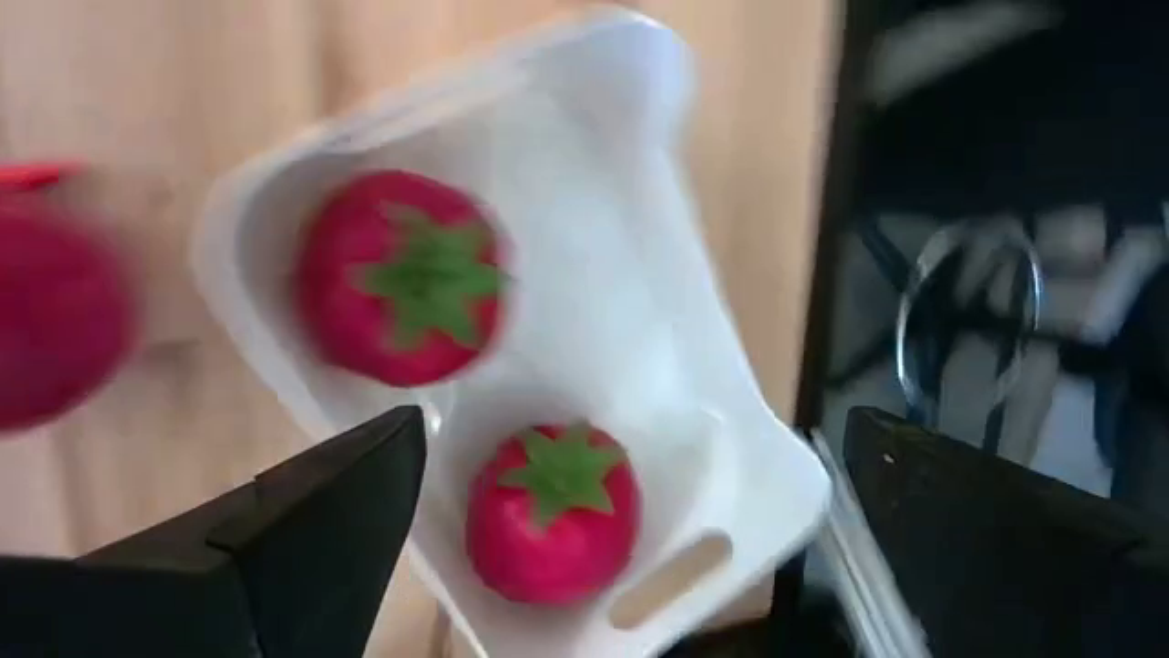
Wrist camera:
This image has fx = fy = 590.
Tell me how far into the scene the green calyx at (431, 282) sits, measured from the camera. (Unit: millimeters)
167 mm.
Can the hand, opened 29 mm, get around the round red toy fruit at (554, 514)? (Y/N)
N.
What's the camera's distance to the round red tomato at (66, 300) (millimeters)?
154 mm.
